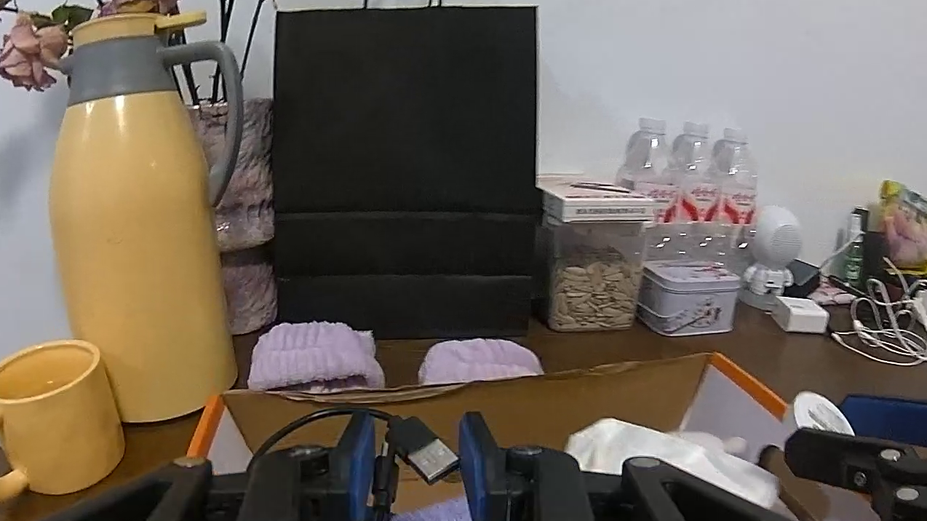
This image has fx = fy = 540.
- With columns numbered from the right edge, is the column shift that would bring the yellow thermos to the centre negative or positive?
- Negative.
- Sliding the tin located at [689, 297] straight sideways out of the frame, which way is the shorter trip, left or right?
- Right.
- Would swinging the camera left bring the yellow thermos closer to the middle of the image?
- Yes.
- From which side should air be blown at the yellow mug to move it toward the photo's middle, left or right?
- Left.
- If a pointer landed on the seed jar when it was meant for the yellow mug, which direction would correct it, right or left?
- Left.
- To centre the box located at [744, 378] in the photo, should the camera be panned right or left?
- Right.
